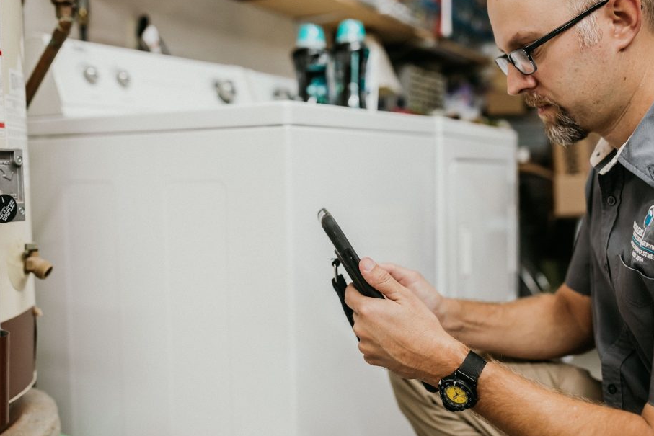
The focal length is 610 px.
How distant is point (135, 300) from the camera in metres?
1.22

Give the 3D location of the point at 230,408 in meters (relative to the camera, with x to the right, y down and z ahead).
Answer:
(-0.18, 0.35, 1.12)

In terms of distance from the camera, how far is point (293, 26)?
2391 mm

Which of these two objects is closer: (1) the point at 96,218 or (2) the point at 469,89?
(1) the point at 96,218

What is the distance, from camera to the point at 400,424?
139 cm

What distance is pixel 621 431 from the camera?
86cm

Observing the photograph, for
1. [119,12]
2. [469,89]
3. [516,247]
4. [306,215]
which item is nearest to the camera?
[306,215]

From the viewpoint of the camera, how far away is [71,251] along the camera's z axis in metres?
1.31

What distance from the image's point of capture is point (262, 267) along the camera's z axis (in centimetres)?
105

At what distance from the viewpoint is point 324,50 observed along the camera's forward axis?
1509 mm

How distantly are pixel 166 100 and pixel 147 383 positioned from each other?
29.2 inches

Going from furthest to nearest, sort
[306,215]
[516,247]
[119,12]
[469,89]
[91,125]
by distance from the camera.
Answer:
1. [469,89]
2. [516,247]
3. [119,12]
4. [91,125]
5. [306,215]

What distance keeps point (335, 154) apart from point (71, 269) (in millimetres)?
631

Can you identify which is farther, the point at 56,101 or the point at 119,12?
the point at 119,12

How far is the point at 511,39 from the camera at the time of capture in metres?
1.09

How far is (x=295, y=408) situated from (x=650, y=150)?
2.38 feet

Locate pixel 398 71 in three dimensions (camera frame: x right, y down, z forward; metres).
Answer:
(0.36, -0.75, 3.11)

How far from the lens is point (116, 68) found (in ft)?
4.88

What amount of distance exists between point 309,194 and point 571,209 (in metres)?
2.24

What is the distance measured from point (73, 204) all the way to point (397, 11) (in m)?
1.61

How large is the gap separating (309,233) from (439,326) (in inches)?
10.9

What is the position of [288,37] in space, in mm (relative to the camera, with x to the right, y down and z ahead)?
(-151, -701, 2372)
